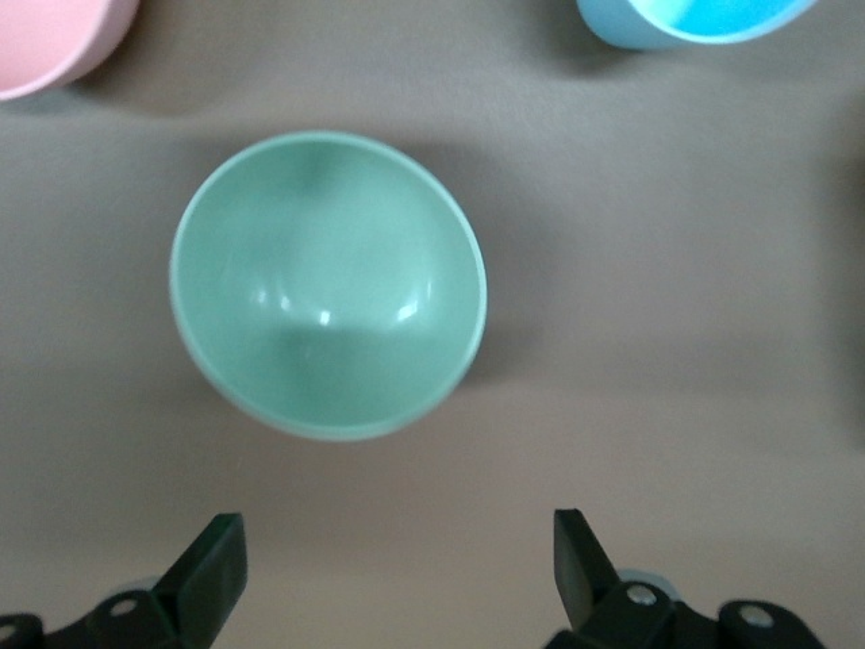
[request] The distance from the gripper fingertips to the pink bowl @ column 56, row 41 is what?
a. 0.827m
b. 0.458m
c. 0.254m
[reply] c
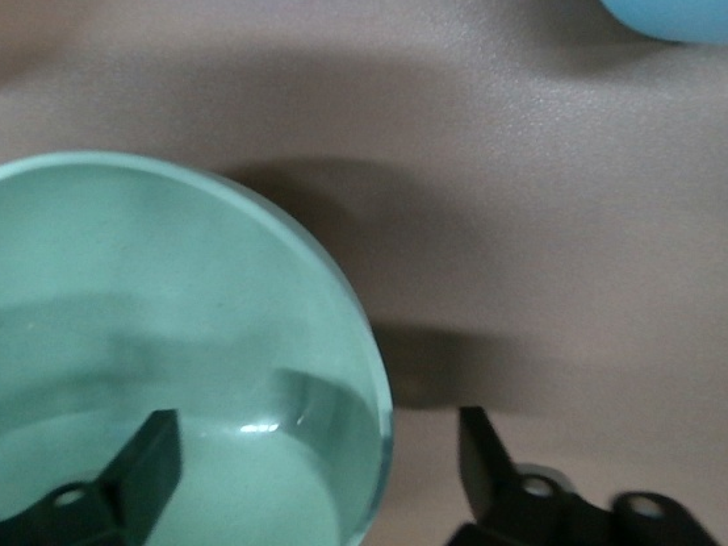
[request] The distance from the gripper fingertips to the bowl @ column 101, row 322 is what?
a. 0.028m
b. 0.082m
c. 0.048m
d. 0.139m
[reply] b
